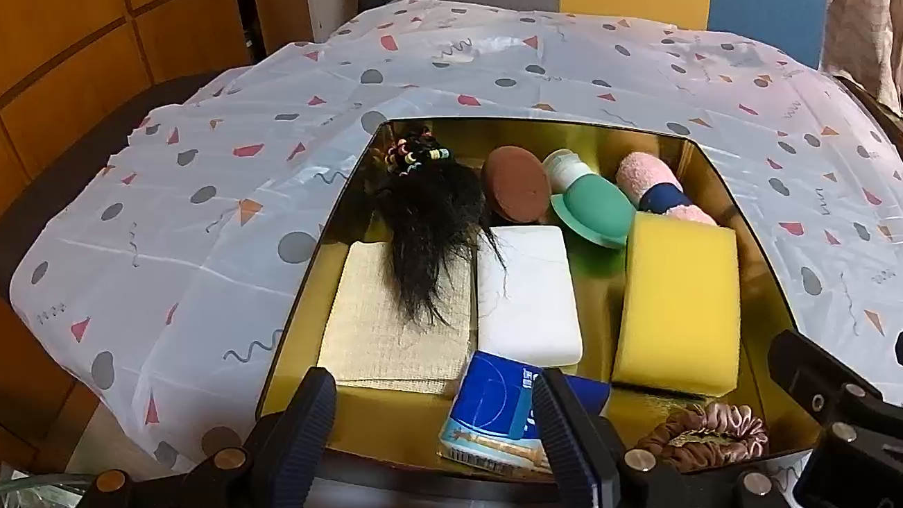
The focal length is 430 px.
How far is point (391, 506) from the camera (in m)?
0.19
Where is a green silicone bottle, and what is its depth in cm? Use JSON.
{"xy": [587, 210], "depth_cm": 27.7}
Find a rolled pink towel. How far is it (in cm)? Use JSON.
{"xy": [657, 186], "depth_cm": 28.8}
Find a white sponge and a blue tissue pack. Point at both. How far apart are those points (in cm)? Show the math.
White sponge: pixel (529, 292), depth: about 24.3 cm
Blue tissue pack: pixel (492, 420), depth: about 18.5 cm
Difference across the image: about 6.2 cm
Depth difference = 24.3 - 18.5 = 5.8 cm
Distance = sqrt(difference across the image^2 + depth difference^2) = sqrt(6.2^2 + 5.8^2) = 8.5 cm
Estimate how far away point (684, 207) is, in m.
0.27
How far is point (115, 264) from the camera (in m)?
0.32
